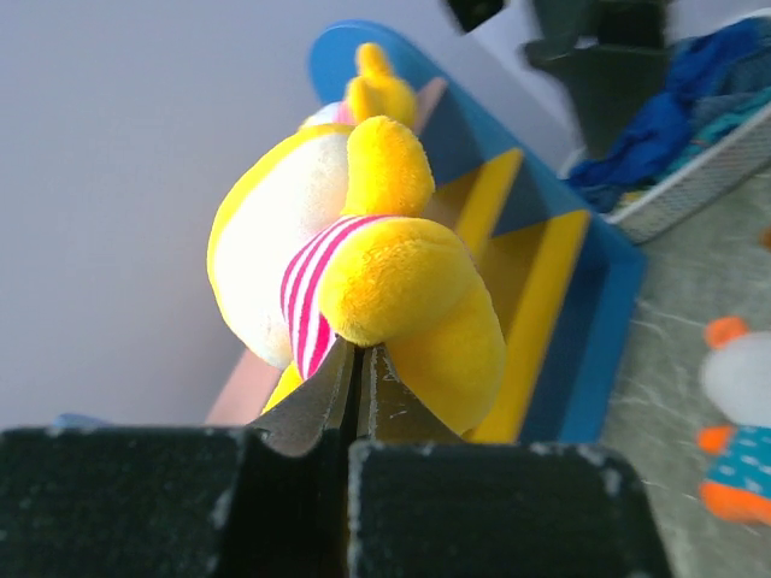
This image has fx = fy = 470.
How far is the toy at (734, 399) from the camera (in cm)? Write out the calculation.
True span ~ 18.4 cm
Opposite edges: (734, 318), (734, 520)
Span in pixels = 520 - 318 = 202 px
Depth = focal length * true span / span in pixels = 470 * 18.4 / 202 = 42.8 cm
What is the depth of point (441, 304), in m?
0.133
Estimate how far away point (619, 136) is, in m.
0.279
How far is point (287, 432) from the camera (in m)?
0.075
